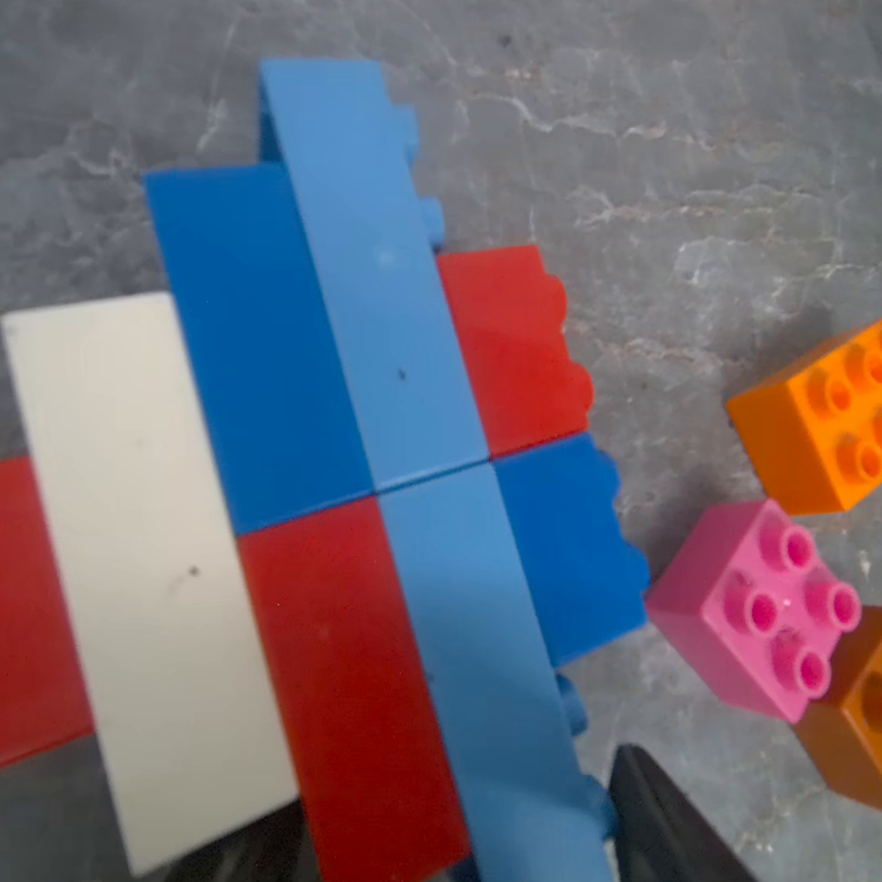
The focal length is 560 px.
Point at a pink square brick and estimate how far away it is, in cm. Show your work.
Position in the image: (750, 603)
Opposite edges: (699, 674), (815, 547)
Size in pixels = √((815 − 699)² + (674 − 547)²) = 172 px
Physical size ≈ 3.6 cm
Depth = focal length × physical size ÷ size in pixels = 560 × 3.6 ÷ 172 = 11.7 cm
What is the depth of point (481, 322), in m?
0.089
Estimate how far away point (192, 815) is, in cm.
6.5
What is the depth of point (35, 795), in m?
0.085
